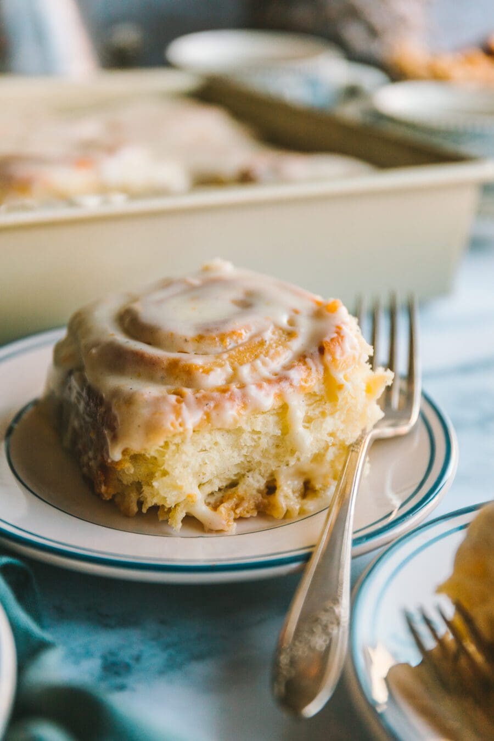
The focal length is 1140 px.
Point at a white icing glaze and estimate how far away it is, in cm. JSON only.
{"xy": [205, 352], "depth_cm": 35.0}
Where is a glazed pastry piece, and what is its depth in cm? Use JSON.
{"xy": [214, 397], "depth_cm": 33.4}
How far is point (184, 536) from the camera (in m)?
0.33
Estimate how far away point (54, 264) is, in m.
0.45
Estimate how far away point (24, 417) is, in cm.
38.2
